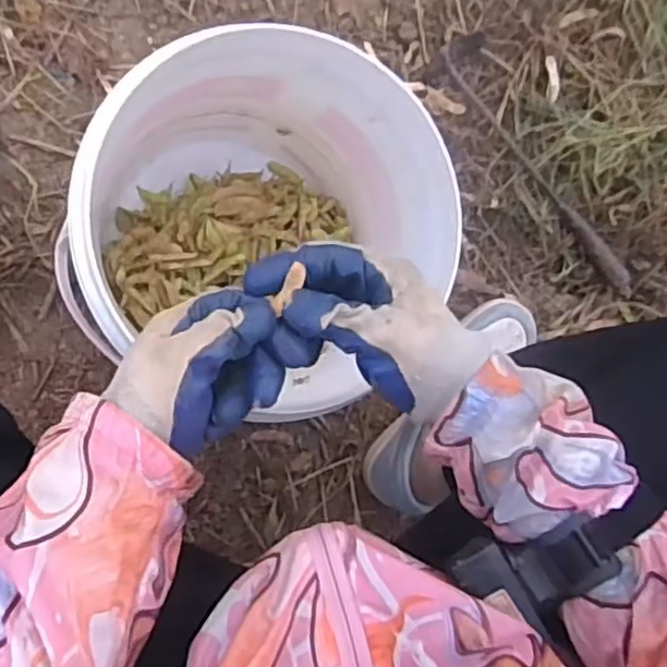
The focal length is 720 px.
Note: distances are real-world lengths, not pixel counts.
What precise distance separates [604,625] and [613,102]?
0.555 m

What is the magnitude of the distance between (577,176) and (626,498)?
1.528 ft

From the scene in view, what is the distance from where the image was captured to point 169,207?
0.657 m

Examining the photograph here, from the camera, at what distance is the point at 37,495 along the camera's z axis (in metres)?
0.349

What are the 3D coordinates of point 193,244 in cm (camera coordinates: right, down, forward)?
(-12.6, -8.0, 64.7)

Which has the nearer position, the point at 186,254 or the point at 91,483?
the point at 91,483

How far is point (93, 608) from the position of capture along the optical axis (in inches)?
13.43

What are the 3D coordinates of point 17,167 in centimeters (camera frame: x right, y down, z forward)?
(-29.7, -15.7, 67.8)

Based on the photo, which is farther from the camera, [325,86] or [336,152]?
[336,152]

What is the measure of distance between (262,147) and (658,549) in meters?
0.506

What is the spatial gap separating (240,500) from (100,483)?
14.33 inches

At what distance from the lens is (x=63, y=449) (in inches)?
14.10

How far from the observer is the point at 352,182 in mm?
654

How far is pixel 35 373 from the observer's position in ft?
2.261

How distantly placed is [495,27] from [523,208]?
19.0 cm

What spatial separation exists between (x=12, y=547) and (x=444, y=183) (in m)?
0.364

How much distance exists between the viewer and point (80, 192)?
451 millimetres

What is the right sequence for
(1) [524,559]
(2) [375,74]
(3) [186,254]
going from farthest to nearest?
(3) [186,254] > (2) [375,74] > (1) [524,559]

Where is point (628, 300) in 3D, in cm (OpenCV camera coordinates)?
(32.0, -3.6, 78.6)

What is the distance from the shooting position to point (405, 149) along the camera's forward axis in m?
0.551

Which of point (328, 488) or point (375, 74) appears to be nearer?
point (375, 74)

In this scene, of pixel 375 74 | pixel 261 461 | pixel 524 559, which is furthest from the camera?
pixel 261 461

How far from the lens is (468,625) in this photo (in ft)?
1.266
